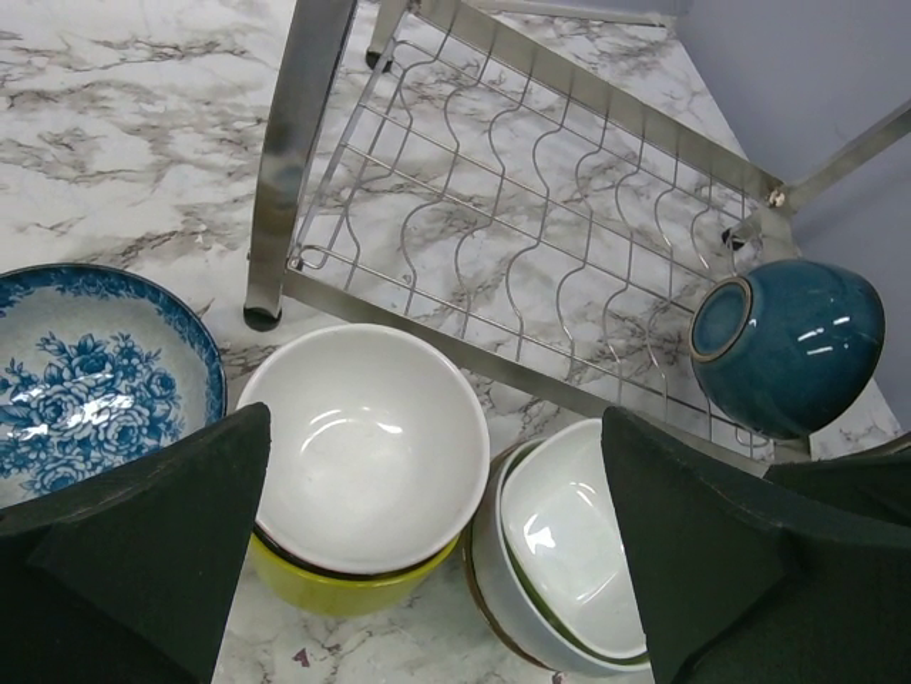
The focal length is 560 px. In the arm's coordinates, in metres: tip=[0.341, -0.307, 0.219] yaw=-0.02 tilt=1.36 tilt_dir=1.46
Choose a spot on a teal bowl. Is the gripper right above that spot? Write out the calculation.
Teal bowl: at (786, 338)
Where the gripper would land: (330, 514)
Offset right in the image ≈ 0.243 m
Offset up in the image ≈ 0.103 m
Image right, in the arm's axes = (cos(yaw), sin(yaw)) = (cos(-0.02), sin(-0.02)) = (1.000, -0.020)
Image up, in the arm's axes = (-sin(yaw), cos(yaw)) = (0.020, 1.000)
Move = offset right · image right + offset up · image up = 0.243 · (1.000, -0.020) + 0.103 · (0.020, 1.000) = (0.245, 0.098) m
New position = tip + move = (0.341, -0.307) + (0.245, 0.098) = (0.586, -0.209) m
Length of the move = √(0.245² + 0.098²) = 0.264 m
Lined up (within 0.02 m)? 0.264 ≥ 0.02, so no
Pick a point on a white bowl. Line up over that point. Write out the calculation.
White bowl: at (380, 456)
Where the gripper would land: (330, 514)
Offset right in the image ≈ 0.023 m
Offset up in the image ≈ 0.031 m
Image right, in the arm's axes = (cos(yaw), sin(yaw)) = (cos(-0.02), sin(-0.02)) = (1.000, -0.020)
Image up, in the arm's axes = (-sin(yaw), cos(yaw)) = (0.020, 1.000)
Move = offset right · image right + offset up · image up = 0.023 · (1.000, -0.020) + 0.031 · (0.020, 1.000) = (0.024, 0.031) m
New position = tip + move = (0.341, -0.307) + (0.024, 0.031) = (0.365, -0.276) m
Length of the move = √(0.024² + 0.031²) = 0.039 m
Already lined up (within 0.02 m)? 0.039 ≥ 0.02, so no
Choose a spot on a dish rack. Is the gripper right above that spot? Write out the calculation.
Dish rack: at (510, 213)
Where the gripper would land: (330, 514)
Offset right in the image ≈ 0.131 m
Offset up in the image ≈ 0.261 m
Image right, in the arm's axes = (cos(yaw), sin(yaw)) = (cos(-0.02), sin(-0.02)) = (1.000, -0.020)
Image up, in the arm's axes = (-sin(yaw), cos(yaw)) = (0.020, 1.000)
Move = offset right · image right + offset up · image up = 0.131 · (1.000, -0.020) + 0.261 · (0.020, 1.000) = (0.136, 0.258) m
New position = tip + move = (0.341, -0.307) + (0.136, 0.258) = (0.477, -0.049) m
Length of the move = √(0.136² + 0.258²) = 0.292 m
Lined up (within 0.02 m)? 0.292 ≥ 0.02, so no
